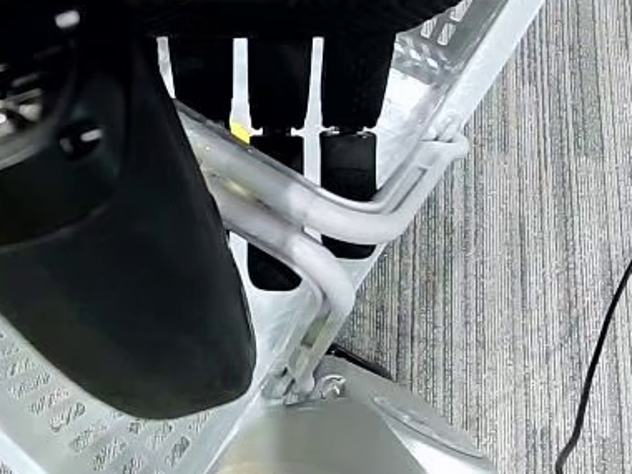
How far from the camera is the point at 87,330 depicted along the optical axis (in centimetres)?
6.8

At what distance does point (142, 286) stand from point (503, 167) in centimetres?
66.6

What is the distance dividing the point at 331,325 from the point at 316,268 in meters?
0.04

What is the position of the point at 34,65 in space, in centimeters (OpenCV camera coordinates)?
(-3.1, -1.9, 5.0)

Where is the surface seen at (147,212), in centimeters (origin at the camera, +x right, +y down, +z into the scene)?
(-2.1, -0.3, 6.0)

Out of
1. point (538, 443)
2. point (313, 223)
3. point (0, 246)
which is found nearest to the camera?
point (0, 246)

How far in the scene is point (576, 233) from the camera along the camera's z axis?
66.2 cm

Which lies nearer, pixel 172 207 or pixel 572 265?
pixel 172 207

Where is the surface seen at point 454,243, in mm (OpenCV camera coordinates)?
(168, 6, 656)

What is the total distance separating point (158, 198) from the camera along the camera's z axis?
6.1 centimetres

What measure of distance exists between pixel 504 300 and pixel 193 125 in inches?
23.54

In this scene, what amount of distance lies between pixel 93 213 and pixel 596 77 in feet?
2.55

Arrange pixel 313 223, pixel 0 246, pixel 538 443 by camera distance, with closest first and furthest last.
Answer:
pixel 0 246 → pixel 313 223 → pixel 538 443

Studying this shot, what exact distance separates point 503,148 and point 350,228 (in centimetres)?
60.6

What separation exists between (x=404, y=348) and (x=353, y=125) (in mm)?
541

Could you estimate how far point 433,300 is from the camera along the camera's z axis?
645mm

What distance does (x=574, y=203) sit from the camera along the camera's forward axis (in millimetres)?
668

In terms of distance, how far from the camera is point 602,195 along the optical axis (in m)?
0.67

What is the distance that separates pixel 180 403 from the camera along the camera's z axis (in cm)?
9.1

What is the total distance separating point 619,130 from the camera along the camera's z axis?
68.4 cm

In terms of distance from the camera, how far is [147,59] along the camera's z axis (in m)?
0.06

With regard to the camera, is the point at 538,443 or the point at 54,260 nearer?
the point at 54,260

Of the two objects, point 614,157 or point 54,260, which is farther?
point 614,157
